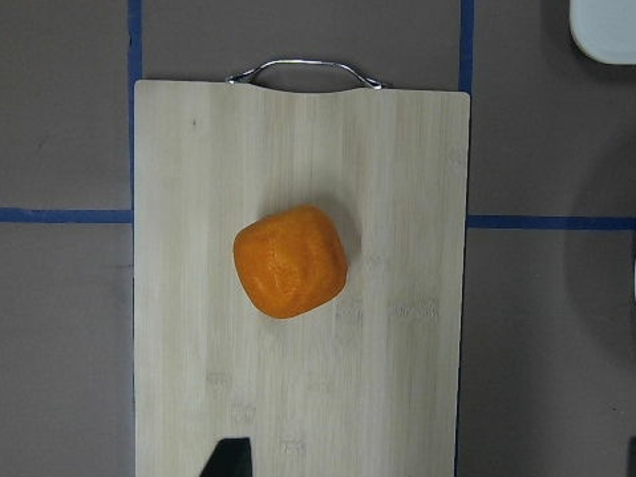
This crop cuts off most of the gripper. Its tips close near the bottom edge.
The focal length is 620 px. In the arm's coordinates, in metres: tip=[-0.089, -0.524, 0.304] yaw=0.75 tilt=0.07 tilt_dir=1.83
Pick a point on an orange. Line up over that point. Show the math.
Orange: at (290, 262)
Where the gripper would land: (394, 288)
Gap right in the image ≈ -0.068 m
Gap up in the image ≈ 0.029 m
Image right, in the arm's axes = (cos(yaw), sin(yaw)) = (cos(0.75), sin(0.75)) = (0.732, 0.682)
Image up, in the arm's axes = (-sin(yaw), cos(yaw)) = (-0.682, 0.732)
Move = gap right · image right + gap up · image up = -0.068 · (0.732, 0.682) + 0.029 · (-0.682, 0.732) = (-0.070, -0.025) m
New position = tip + move = (-0.089, -0.524) + (-0.070, -0.025) = (-0.159, -0.549) m
Length of the move = √((-0.070)² + (-0.025)²) = 0.074 m
Lined up to begin with (within 0.02 m)? 0.074 ≥ 0.02, so no
